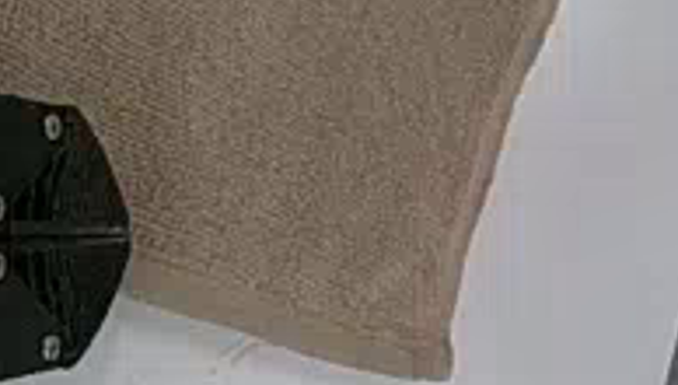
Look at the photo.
- Euclidean distance the surface at [61, 232] to the towel located at [277, 92]: 8.6 cm
- distance camera to the towel located at [277, 92]: 23.7 cm
- deeper of the surface at [61, 232] and the surface at [463, 127]: The surface at [463, 127]
